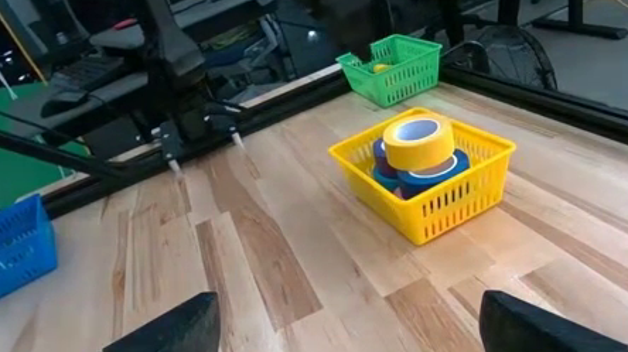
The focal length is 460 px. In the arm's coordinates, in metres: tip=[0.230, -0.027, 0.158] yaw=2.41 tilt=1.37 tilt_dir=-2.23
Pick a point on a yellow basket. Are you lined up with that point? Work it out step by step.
Yellow basket: pixel (470, 174)
Spot straight below the gripper: below the picture
Gap right in the picture ≈ 0.080 m
Gap up in the picture ≈ 0.249 m
Picture right, in the arm's axes = (cos(yaw), sin(yaw)) = (cos(2.41), sin(2.41)) = (-0.744, 0.668)
Picture up, in the arm's axes = (-sin(yaw), cos(yaw)) = (-0.668, -0.744)
Move = gap right * picture right + gap up * picture up = 0.080 * (-0.744, 0.668) + 0.249 * (-0.668, -0.744) = (-0.226, -0.132) m
New position = tip + move = (0.230, -0.027) + (-0.226, -0.132) = (0.004, -0.159) m
Length of the move = sqrt((-0.226)^2 + (-0.132)^2) = 0.262 m
Lined up (within 0.02 m)? 0.262 >= 0.02, so no
